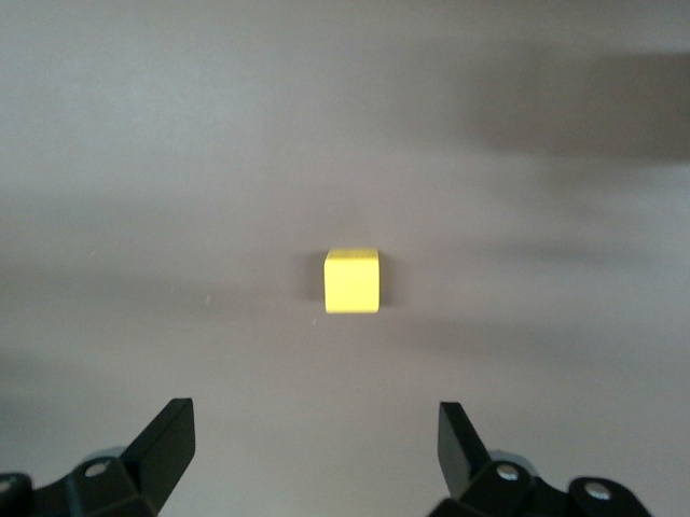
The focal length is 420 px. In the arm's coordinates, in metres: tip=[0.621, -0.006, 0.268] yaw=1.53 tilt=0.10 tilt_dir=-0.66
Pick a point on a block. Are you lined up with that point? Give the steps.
Block: at (353, 280)
Going straight down, the gripper lands at: (346, 278)
Error right in the picture: about 0.006 m
Error up in the picture: about -0.002 m
Picture right, in the arm's axes = (cos(yaw), sin(yaw)) = (cos(1.53), sin(1.53)) = (0.041, 0.999)
Picture up, in the arm's axes = (-sin(yaw), cos(yaw)) = (-0.999, 0.041)
Move = error right * picture right + error up * picture up = 0.006 * (0.041, 0.999) + (-0.002) * (-0.999, 0.041) = (0.002, 0.006) m
Target = tip + move = (0.621, -0.006) + (0.002, 0.006) = (0.623, 0.000) m
Length of the move = sqrt(0.002^2 + 0.006^2) = 0.006 m
Lined up (within 0.02 m)? 0.006 < 0.02, so yes
